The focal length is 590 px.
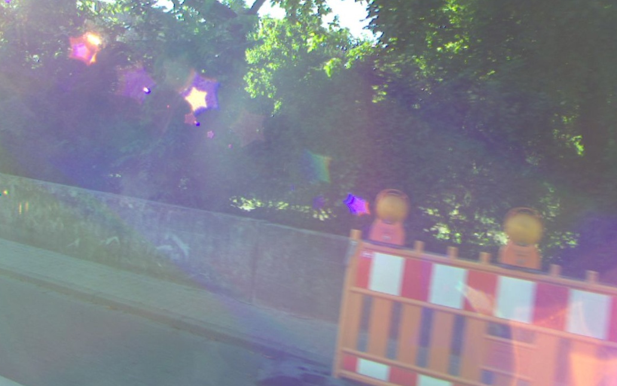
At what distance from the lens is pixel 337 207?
7.37 m

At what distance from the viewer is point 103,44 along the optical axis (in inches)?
378

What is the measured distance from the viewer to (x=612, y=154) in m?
7.43

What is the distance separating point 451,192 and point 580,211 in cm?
166

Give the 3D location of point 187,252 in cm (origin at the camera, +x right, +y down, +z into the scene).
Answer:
(-129, 60, 616)

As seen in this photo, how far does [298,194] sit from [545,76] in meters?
3.21

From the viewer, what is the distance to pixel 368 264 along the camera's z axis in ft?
13.5

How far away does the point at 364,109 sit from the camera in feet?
22.9

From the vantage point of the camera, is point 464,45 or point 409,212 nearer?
point 409,212

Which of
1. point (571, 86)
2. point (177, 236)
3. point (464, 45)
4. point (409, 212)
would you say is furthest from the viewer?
point (464, 45)

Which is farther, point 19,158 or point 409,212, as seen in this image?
point 19,158

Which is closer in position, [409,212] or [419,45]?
[409,212]

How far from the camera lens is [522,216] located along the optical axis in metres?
6.93

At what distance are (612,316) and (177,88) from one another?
6.30m

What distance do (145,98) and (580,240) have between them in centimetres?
561

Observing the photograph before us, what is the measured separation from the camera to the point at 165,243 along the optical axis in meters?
6.26

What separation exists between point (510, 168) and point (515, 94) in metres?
0.80

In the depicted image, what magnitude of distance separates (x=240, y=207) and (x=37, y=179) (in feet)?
10.1

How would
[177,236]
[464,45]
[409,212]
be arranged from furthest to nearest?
[464,45] > [409,212] > [177,236]

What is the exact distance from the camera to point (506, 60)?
6.99 meters

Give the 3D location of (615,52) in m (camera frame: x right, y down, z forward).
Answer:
(3.68, -1.64, 7.48)

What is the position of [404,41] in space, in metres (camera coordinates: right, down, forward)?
(1.24, -1.90, 7.78)

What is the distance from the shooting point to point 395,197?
6.77 meters
